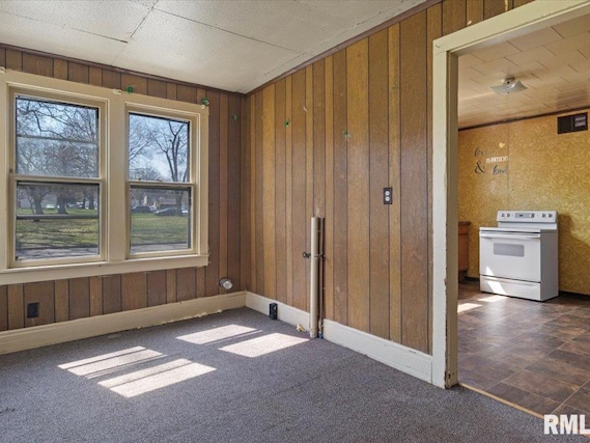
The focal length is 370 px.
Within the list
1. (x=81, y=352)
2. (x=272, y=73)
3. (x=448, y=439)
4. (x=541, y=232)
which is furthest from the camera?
(x=541, y=232)

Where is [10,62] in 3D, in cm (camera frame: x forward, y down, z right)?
(295, -127, -227)

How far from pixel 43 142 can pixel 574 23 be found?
165 inches

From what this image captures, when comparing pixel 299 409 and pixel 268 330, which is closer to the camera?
pixel 299 409

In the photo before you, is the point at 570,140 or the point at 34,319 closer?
the point at 34,319

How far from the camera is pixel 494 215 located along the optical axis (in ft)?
18.0

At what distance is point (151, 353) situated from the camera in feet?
9.40

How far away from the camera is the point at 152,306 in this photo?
3629 mm

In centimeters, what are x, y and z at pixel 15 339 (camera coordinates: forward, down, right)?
(295, 95, -224)

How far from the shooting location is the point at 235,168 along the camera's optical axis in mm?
4175

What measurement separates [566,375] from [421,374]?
1.01 meters

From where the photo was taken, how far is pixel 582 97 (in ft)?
13.7

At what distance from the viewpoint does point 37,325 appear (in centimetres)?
307

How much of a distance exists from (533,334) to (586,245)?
2.16 metres

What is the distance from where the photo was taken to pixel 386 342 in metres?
2.65

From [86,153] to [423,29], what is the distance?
294 cm

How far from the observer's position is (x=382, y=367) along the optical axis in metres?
2.57

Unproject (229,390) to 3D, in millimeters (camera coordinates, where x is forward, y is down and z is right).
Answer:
(2264, 1042, -402)

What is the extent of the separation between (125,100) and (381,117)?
7.75ft

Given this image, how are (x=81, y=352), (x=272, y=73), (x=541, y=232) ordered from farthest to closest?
(x=541, y=232) > (x=272, y=73) > (x=81, y=352)

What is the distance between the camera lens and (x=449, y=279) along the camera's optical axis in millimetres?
2269

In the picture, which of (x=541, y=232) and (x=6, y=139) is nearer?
(x=6, y=139)

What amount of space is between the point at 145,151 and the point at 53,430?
2.50 meters
